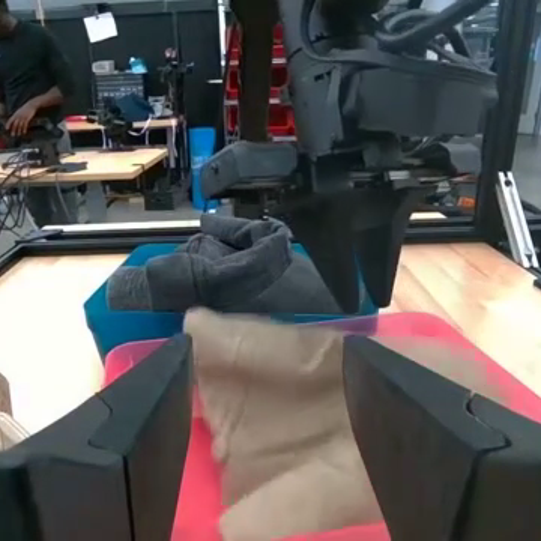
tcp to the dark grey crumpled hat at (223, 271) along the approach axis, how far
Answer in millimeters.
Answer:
Roughly 297 mm.
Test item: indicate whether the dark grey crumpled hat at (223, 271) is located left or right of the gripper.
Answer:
Left.
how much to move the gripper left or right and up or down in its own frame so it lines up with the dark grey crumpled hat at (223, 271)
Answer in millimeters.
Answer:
14 mm left, then 84 mm down.
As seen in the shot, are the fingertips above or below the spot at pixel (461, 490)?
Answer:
Above.
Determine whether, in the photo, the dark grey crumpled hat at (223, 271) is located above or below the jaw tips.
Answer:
Above.
